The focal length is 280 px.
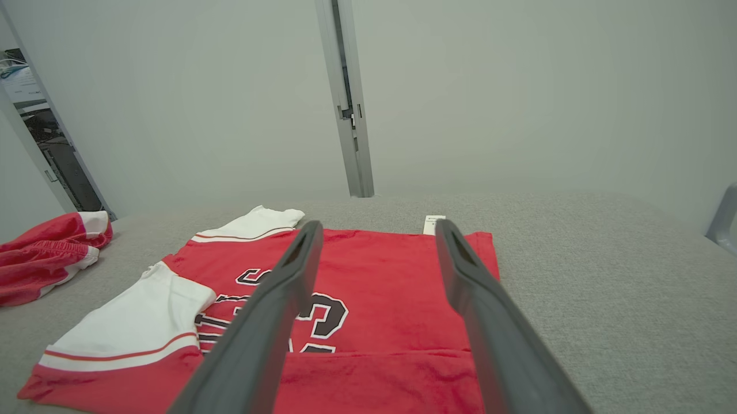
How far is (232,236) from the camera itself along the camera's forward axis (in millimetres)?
421

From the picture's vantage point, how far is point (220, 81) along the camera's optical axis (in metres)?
0.771

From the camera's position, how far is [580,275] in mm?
286

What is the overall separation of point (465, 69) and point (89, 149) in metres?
1.240

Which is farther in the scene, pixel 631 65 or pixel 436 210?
pixel 631 65

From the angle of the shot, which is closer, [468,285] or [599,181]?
[468,285]

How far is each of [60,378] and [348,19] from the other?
0.758 meters

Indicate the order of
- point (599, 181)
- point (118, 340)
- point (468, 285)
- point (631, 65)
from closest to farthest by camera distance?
point (468, 285) < point (118, 340) < point (631, 65) < point (599, 181)

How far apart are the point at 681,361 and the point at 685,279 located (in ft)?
0.364

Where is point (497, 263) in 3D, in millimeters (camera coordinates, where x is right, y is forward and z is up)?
(142, 314, -65)

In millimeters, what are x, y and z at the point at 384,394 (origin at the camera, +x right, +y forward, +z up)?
(11, 193, -130)

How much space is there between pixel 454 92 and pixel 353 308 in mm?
596

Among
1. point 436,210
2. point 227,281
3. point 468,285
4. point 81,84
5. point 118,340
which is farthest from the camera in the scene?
point 81,84

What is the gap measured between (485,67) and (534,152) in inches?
9.69

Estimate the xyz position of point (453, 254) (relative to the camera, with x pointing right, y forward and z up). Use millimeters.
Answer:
(27, 90, -16)

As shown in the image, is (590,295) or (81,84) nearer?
(590,295)

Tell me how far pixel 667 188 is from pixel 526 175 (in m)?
0.354

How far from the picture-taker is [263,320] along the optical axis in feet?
0.219

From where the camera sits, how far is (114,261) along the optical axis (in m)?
0.427

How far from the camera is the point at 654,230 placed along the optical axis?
34.6cm

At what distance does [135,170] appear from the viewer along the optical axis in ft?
3.146

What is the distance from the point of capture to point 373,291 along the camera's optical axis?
29.2cm

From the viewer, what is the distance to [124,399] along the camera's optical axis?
0.740 ft
